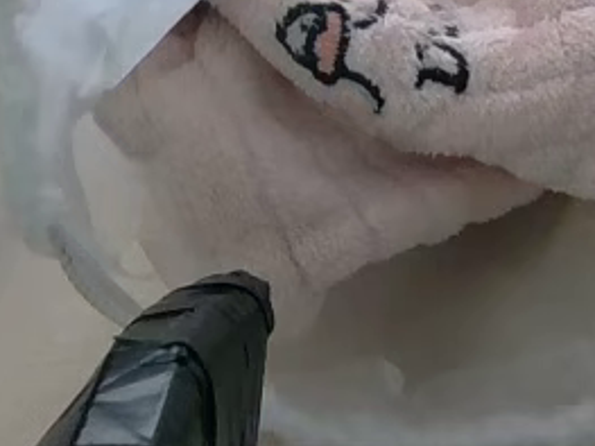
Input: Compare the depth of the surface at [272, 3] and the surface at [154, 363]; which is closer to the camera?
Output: the surface at [154, 363]
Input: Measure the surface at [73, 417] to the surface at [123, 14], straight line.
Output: 6.4cm
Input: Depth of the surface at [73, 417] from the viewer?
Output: 6.8cm
